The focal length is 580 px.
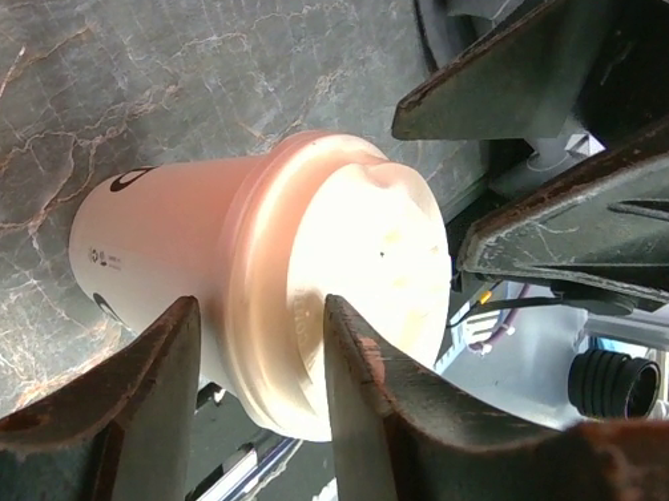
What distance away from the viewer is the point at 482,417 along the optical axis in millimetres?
77

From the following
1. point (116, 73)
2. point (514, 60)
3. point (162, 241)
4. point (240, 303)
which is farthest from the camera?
point (116, 73)

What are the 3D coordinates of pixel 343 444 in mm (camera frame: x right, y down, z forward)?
(1, 37, 111)

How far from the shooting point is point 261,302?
5.42 inches

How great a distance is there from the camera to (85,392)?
0.08 meters

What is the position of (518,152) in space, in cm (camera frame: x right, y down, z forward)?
(16.1, -8.8, 53.2)

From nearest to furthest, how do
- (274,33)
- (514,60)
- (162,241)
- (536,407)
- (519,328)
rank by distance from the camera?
(162,241) → (514,60) → (274,33) → (519,328) → (536,407)

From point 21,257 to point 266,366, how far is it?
0.391 ft

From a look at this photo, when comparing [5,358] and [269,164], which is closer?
[269,164]

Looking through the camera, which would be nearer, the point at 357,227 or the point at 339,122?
the point at 357,227

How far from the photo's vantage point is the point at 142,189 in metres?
0.19

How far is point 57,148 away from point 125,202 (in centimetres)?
4.2

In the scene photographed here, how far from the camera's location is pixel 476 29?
0.41m

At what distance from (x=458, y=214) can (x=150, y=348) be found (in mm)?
399

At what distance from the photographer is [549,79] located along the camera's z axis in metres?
0.20

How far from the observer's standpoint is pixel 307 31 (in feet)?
1.01

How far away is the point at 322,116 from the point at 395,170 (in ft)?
0.57

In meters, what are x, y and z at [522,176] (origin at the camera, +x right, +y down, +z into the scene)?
(0.161, -0.065, 0.522)

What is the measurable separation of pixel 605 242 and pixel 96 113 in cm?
18.2

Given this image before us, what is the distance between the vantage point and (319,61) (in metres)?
0.32

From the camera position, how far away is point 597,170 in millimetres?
141

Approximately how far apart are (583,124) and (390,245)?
0.10 meters
